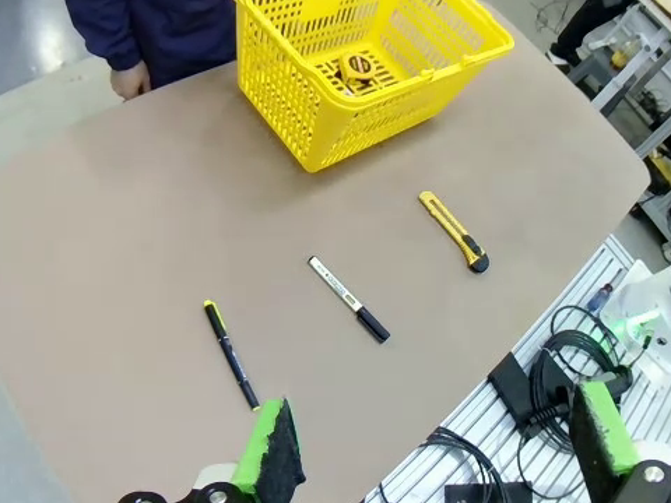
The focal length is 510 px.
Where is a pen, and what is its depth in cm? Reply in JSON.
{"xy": [211, 309], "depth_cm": 53.7}
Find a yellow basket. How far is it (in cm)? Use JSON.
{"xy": [382, 6], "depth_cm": 79.6}
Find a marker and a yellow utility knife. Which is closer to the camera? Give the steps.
Marker: at (364, 316), depth ≈ 60.8 cm
Yellow utility knife: at (478, 261), depth ≈ 71.4 cm
Depths: 60.8 < 71.4
Closer to the camera: marker
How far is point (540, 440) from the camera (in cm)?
79.1
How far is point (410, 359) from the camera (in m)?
0.613
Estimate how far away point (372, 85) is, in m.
0.810
